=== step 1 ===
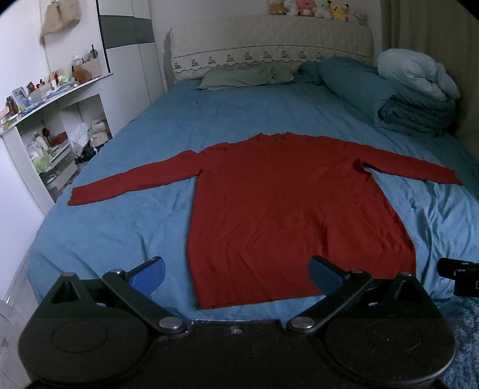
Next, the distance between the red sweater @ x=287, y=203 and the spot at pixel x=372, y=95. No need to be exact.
~697mm.
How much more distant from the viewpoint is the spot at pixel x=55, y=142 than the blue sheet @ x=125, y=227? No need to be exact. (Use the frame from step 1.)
~579mm.
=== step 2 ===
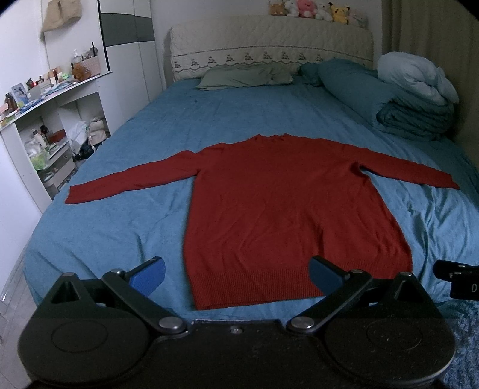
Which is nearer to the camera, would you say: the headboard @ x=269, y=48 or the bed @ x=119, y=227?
The bed.
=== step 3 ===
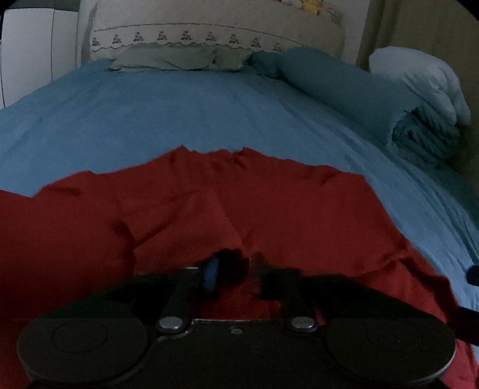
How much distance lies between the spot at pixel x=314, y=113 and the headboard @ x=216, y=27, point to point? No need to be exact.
~1097mm.
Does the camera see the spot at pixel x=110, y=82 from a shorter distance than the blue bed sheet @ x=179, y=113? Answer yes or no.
No.
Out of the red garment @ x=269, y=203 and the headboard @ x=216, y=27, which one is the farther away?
The headboard.
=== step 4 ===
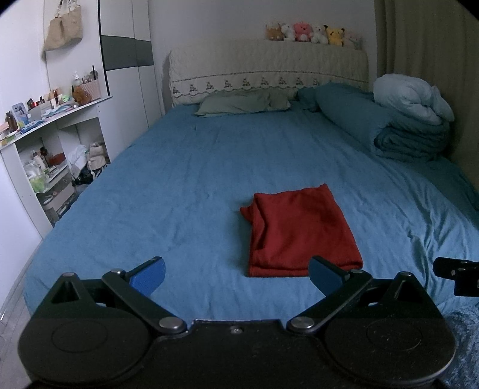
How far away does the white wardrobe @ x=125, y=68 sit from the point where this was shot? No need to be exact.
~1258mm.
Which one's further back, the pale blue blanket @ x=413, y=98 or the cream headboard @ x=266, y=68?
The cream headboard.
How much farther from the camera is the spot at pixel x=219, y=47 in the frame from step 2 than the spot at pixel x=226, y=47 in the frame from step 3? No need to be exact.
559mm.
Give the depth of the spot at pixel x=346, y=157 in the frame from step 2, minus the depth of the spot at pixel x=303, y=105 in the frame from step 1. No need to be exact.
-376mm.
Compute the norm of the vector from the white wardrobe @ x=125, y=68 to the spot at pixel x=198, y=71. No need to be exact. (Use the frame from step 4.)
~680mm.
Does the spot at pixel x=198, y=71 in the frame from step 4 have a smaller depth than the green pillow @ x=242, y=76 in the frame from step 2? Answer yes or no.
No.
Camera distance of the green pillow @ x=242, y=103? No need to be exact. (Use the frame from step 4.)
~1484mm.
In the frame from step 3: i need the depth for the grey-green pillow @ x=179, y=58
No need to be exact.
~904mm.
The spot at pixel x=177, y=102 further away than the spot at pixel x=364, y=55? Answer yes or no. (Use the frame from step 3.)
No.
